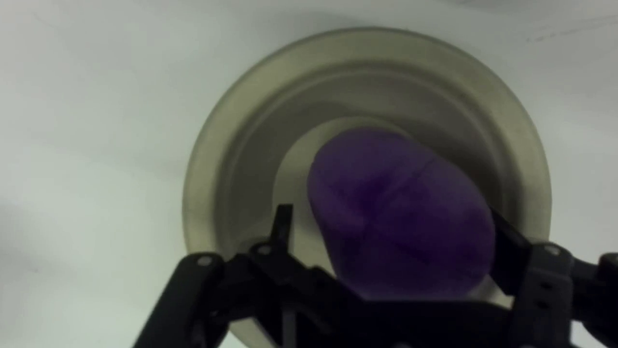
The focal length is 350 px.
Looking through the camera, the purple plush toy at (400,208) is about 12.5 cm away.
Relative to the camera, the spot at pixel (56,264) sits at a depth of 18.8 cm.
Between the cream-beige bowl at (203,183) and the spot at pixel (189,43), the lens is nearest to the cream-beige bowl at (203,183).
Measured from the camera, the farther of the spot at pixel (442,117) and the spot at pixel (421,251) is the spot at pixel (442,117).
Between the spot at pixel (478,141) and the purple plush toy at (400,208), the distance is 6.2 cm.
